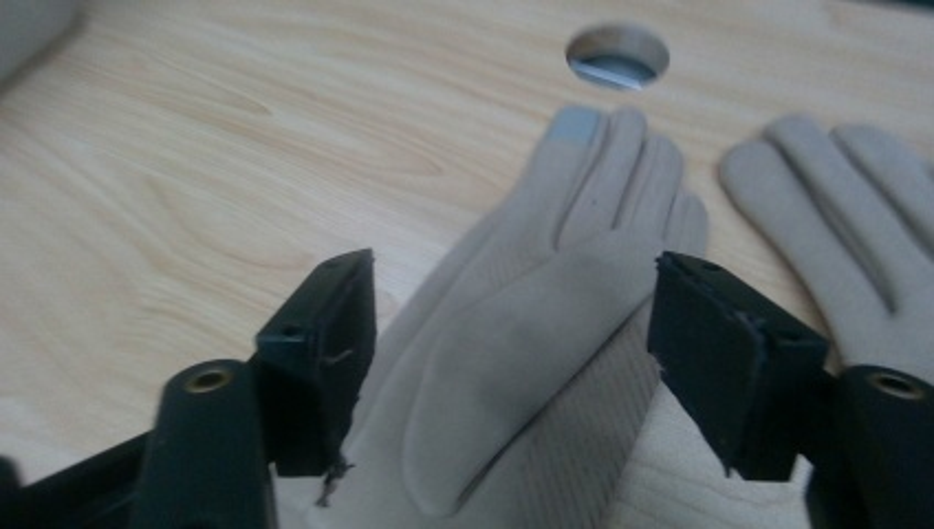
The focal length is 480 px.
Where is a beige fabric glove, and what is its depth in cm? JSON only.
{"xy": [509, 382], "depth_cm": 14.3}
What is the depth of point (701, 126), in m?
0.208
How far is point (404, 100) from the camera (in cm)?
23.2
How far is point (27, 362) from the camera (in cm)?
17.7
